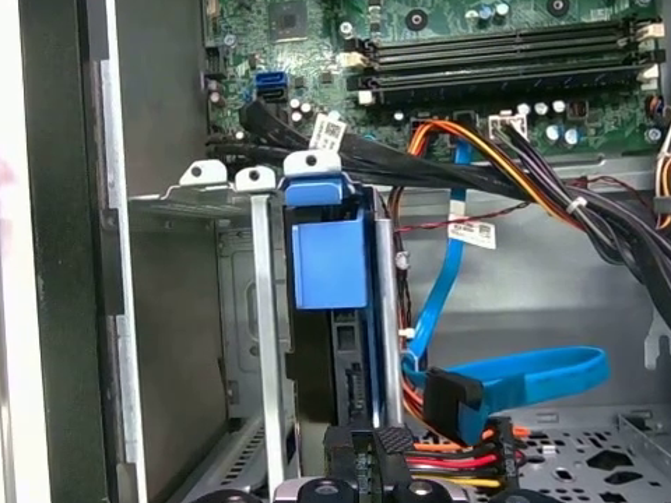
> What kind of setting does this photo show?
Inside an open computer case
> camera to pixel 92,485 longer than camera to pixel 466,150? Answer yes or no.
no
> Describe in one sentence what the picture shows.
A gripper at the bottom edge faces the inside of a metal case holding a green circuit board, a drive in a blue holder, a flat blue cable and bundles of coloured wires.
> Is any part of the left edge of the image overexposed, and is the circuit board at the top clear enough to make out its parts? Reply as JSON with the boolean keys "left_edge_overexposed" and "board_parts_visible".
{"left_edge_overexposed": true, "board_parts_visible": true}
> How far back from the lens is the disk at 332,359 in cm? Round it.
17 cm
